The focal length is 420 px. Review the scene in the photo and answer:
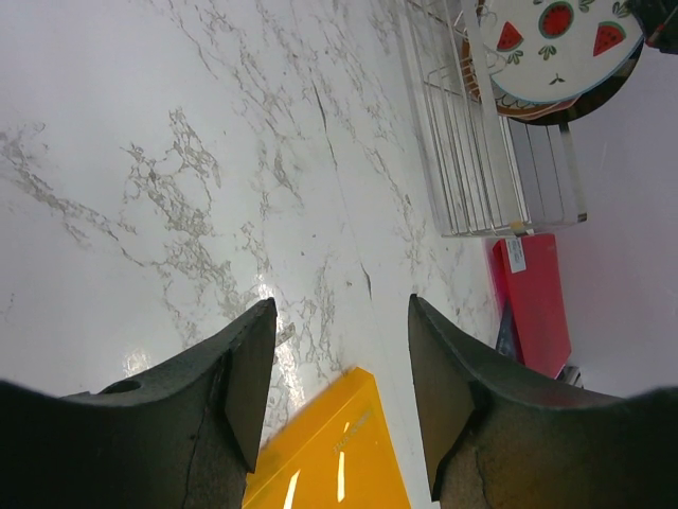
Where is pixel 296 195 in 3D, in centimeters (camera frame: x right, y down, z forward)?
(-4.3, -5.3, 36.6)

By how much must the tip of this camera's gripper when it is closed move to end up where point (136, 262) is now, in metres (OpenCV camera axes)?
(-0.130, -0.015, 0.110)

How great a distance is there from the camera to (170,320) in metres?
0.269

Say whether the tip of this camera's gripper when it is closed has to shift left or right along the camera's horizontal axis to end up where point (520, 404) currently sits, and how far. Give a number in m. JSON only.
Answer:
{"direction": "right", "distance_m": 0.025}

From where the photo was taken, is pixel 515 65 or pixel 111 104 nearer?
pixel 111 104

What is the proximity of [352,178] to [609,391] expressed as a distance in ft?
2.501

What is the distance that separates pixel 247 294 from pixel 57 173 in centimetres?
14.3

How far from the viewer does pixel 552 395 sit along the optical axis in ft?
0.215

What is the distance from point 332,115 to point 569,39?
1.118 feet

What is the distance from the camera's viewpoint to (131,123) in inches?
10.65

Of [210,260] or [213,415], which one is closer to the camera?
[213,415]

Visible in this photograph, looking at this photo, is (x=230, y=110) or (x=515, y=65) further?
(x=515, y=65)

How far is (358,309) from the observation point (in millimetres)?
402

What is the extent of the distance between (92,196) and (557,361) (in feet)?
2.483

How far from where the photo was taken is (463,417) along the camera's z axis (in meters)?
0.079

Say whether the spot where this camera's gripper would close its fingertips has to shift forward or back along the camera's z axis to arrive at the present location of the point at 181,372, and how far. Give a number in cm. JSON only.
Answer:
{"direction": "back", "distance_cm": 6.8}

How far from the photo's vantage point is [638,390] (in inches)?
31.70

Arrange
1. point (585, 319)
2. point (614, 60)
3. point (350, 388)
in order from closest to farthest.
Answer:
point (350, 388) → point (614, 60) → point (585, 319)

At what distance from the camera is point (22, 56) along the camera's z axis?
231 mm

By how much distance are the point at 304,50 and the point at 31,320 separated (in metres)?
0.325

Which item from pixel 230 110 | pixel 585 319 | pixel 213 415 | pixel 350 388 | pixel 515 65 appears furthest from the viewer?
pixel 585 319

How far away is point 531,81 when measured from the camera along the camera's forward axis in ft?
1.787

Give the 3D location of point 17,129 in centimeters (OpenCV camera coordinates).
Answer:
(-17.9, -6.9, 22.5)

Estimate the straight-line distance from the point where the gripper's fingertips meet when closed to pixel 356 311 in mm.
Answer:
253

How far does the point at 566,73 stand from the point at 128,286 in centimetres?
55.5

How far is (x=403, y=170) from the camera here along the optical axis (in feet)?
1.626

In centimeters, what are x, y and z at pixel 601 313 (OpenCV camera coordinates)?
(51.0, 11.4, 81.8)
